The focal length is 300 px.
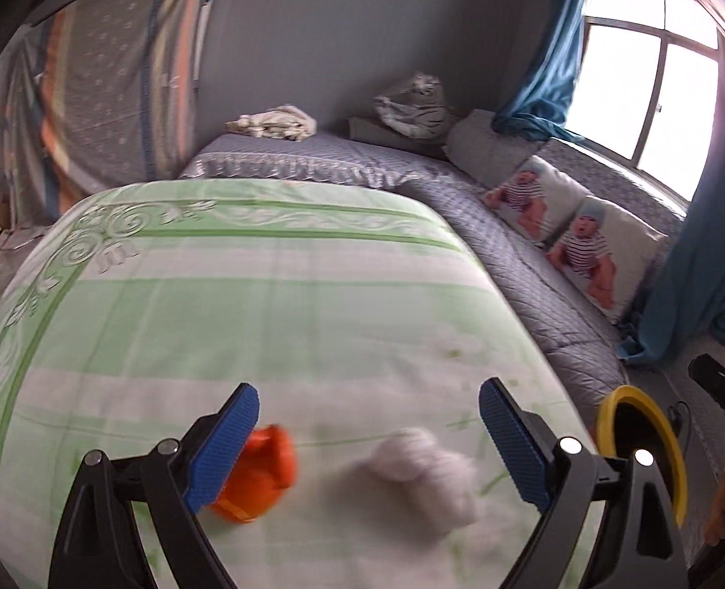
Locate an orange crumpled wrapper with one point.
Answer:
(260, 474)

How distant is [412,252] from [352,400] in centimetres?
24.3

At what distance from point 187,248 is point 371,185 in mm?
1080

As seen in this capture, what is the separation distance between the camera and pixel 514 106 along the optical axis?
131.3 cm

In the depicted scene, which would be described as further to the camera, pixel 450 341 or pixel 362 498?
pixel 450 341

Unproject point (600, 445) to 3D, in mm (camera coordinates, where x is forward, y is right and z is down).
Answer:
(229, 276, 173)

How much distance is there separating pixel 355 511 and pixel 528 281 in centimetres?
75.3

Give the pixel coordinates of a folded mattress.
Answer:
(116, 95)

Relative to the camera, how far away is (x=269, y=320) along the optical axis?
0.26 meters

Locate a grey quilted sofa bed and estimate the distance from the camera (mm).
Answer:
(514, 246), 912 mm

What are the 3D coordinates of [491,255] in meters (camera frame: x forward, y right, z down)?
(0.777, 0.360, -0.111)

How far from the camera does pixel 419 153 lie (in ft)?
6.07

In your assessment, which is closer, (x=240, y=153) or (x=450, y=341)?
(x=450, y=341)

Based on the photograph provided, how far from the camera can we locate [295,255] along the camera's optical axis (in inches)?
13.77

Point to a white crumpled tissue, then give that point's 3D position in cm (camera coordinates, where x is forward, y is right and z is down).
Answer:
[425,469], at (15.3, 3.7, 10.4)

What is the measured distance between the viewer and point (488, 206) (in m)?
1.20

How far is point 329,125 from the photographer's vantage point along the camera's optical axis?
189.8cm

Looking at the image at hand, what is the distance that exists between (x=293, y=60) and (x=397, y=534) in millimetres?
2292

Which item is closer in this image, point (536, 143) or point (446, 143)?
point (536, 143)

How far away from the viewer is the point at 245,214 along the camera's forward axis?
40.0 centimetres

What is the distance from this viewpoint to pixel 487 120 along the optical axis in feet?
5.33
